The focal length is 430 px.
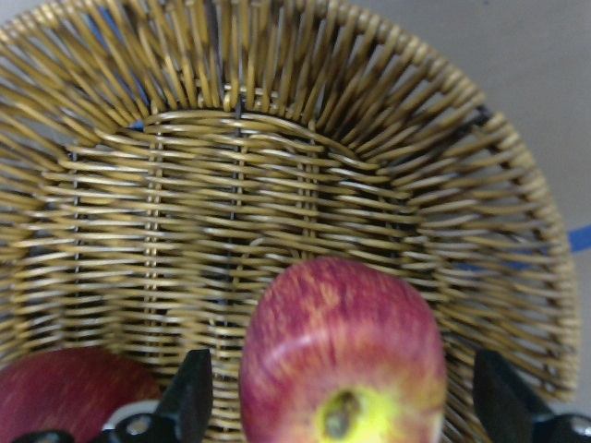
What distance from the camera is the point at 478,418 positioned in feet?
0.369

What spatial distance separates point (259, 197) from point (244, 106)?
3.5cm

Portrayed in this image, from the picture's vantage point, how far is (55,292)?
174 millimetres

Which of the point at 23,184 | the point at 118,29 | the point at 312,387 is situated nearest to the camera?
the point at 312,387

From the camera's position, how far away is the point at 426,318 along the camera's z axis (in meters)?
0.121

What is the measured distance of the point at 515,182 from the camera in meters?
0.139

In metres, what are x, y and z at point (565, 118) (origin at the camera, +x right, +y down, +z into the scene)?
(0.101, -0.039, 0.161)

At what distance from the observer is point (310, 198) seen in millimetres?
161

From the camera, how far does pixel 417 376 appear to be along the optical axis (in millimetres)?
114

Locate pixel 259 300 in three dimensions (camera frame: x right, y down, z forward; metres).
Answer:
(-0.012, 0.025, 0.132)

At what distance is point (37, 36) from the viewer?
0.436ft

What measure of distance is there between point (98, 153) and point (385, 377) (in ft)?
0.428

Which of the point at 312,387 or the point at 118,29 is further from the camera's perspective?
the point at 118,29

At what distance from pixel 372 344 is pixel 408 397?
0.018 m

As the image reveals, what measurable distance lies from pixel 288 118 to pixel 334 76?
0.083 feet

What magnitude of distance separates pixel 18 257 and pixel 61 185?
34 millimetres

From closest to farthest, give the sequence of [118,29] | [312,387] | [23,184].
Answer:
[312,387], [118,29], [23,184]

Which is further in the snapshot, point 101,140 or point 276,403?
point 101,140

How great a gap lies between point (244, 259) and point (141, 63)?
8.0cm

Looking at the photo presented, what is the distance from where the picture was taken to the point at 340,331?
0.113m

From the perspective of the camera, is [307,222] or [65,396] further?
[307,222]

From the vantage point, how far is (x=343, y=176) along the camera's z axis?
0.162 metres

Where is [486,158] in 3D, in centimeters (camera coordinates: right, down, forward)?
(6.1, -2.1, 14.1)
